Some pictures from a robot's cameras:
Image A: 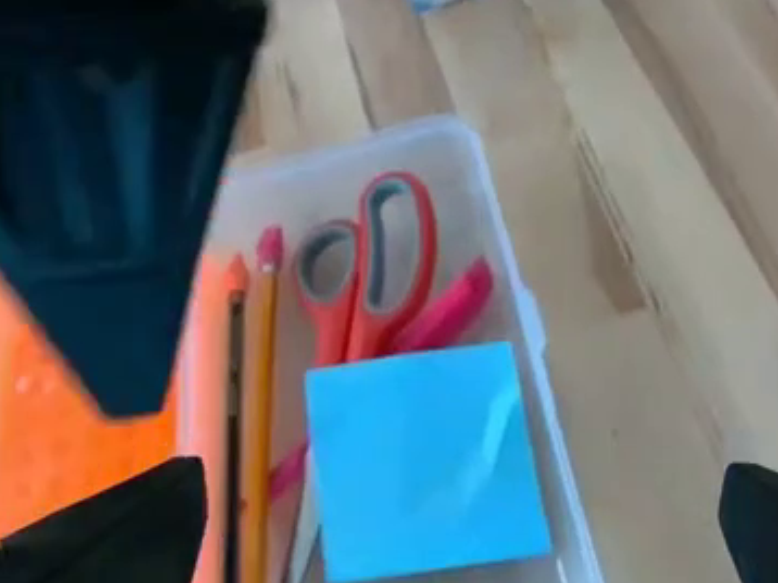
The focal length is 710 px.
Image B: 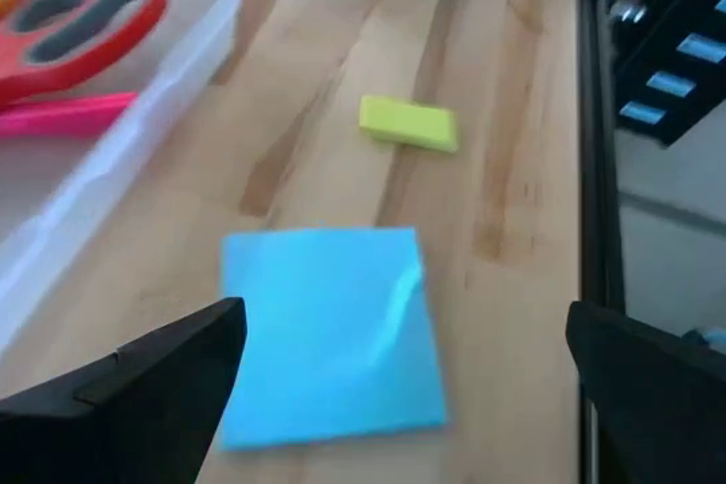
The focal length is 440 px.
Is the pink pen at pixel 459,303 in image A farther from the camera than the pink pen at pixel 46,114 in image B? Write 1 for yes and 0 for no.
1
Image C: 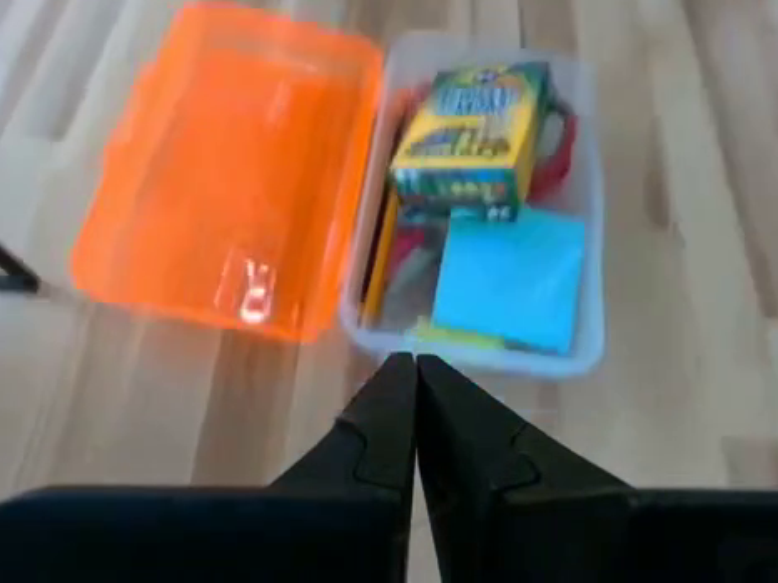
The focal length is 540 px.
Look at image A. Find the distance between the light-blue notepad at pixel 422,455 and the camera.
24.6 cm
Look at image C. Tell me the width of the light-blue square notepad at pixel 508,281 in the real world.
7.8 cm
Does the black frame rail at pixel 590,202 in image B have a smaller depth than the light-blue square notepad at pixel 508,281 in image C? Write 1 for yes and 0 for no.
1
